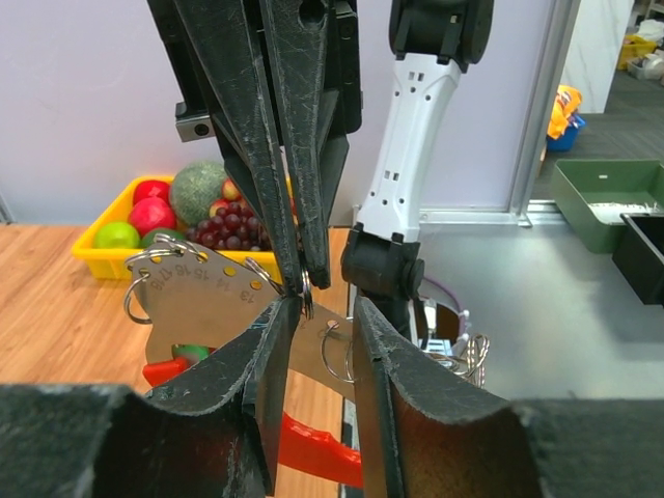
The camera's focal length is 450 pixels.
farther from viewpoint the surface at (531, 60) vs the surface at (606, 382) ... The surface at (531, 60)
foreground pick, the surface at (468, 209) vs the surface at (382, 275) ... The surface at (382, 275)
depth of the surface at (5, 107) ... 77.7 cm
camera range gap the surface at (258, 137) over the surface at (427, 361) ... 3.9 cm
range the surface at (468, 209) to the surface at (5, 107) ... 84.8 cm
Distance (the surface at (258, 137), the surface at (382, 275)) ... 37.6 cm
